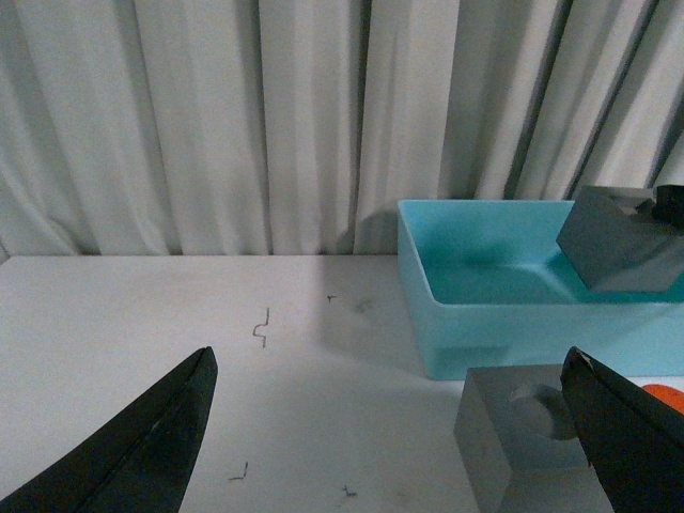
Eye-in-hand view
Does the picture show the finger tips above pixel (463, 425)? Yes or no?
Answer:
Yes.
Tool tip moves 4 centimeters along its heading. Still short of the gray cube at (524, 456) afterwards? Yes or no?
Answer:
Yes.
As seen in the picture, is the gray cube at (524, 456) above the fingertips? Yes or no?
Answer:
No.
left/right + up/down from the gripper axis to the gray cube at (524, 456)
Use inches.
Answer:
Right 4.2 inches; down 6.8 inches.
